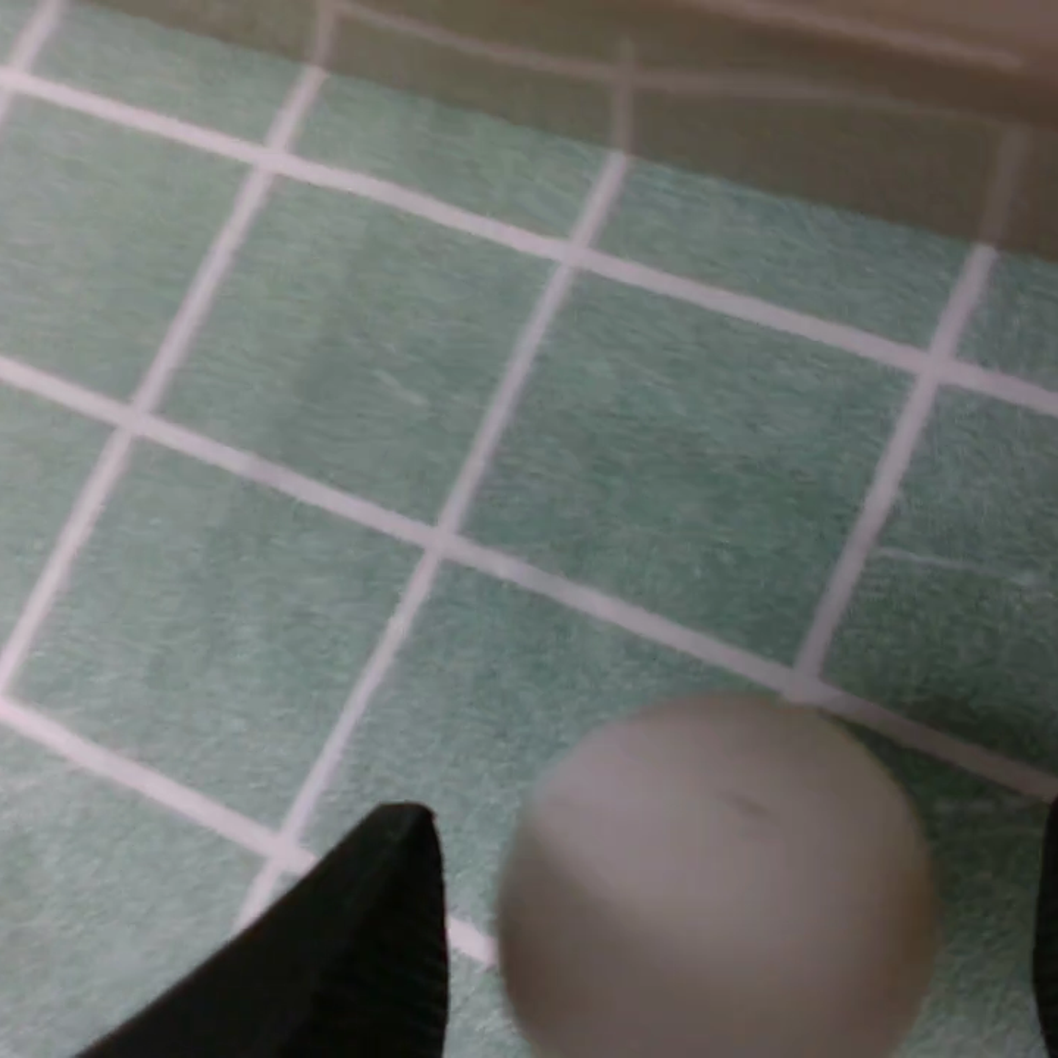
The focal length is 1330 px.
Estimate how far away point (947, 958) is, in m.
0.139
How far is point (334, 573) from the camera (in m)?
0.169
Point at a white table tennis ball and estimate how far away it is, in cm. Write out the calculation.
Pixel: (711, 930)
Opposite edges: (501, 877), (930, 877)
Size in pixels = 930 - 501 = 429 px
True size: about 3.6 cm
Depth = focal length * true size / size in pixels = 1330 * 3.6 / 429 = 11.2 cm
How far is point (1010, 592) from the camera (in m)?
0.149
